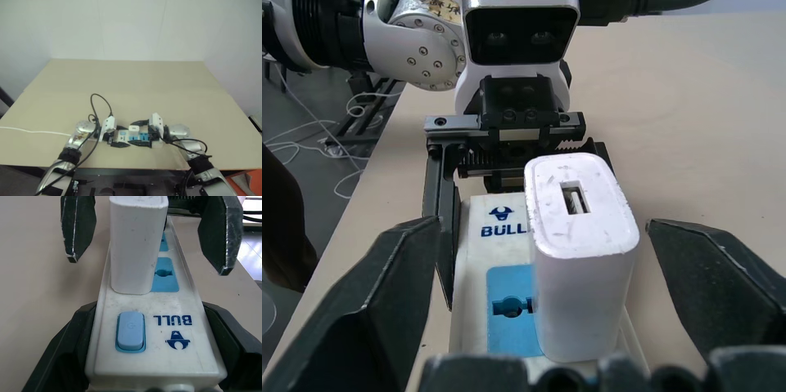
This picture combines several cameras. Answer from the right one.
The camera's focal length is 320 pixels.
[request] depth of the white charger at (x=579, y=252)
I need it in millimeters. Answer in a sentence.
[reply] Relative to the camera, the white charger at (x=579, y=252) sits at a depth of 71 mm.
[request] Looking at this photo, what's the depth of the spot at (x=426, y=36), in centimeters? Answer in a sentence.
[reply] The z-distance from the camera to the spot at (x=426, y=36) is 20.3 cm.
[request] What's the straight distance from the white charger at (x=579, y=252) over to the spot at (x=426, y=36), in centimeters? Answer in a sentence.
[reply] The white charger at (x=579, y=252) and the spot at (x=426, y=36) sit about 18.8 cm from each other.
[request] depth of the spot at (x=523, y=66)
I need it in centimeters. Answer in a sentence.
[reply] Relative to the camera, the spot at (x=523, y=66) sits at a depth of 15.8 cm.
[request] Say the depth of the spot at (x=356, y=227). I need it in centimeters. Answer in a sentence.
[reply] The spot at (x=356, y=227) lies at roughly 18.9 cm from the camera.
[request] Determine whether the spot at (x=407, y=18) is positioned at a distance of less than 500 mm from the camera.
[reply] yes
